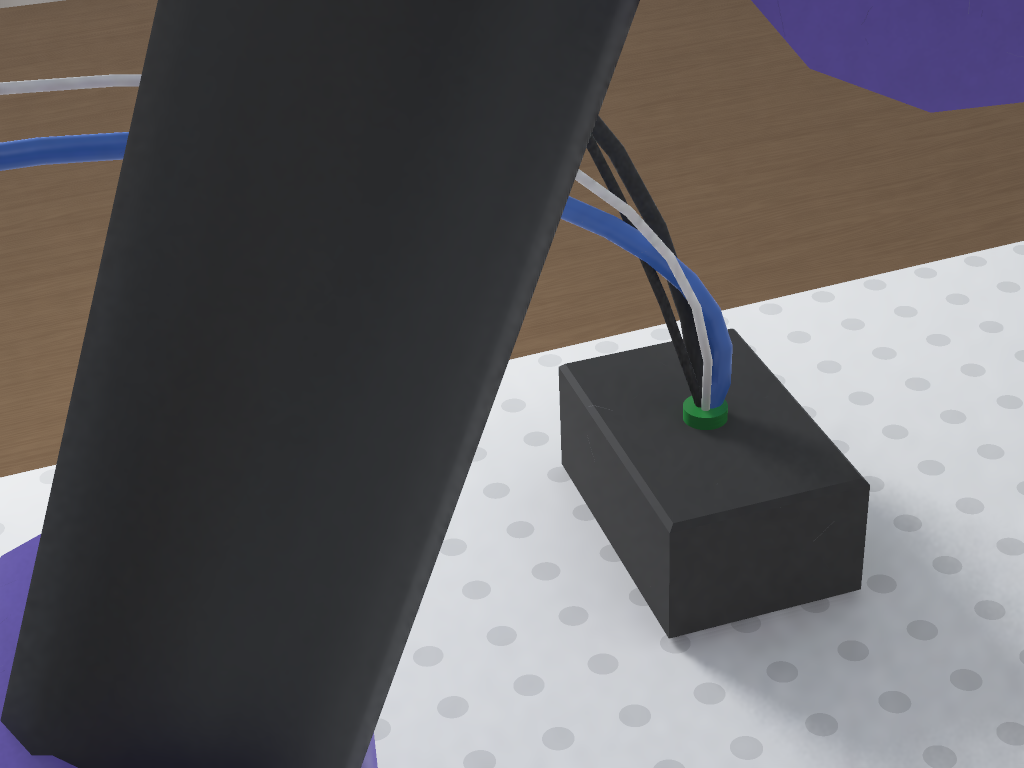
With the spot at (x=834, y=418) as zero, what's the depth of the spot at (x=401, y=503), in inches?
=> -15.9 inches
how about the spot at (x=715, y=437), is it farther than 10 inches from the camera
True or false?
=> true
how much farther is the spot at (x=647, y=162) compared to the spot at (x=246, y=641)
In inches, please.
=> 81.3 inches
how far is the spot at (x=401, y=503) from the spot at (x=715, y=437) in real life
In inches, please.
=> 12.8 inches
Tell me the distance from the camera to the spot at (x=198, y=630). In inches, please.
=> 10.3 inches
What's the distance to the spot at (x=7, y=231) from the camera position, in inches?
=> 87.9 inches
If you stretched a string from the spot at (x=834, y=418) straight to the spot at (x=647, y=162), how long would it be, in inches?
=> 66.7 inches
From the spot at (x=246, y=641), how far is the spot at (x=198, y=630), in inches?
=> 0.3 inches
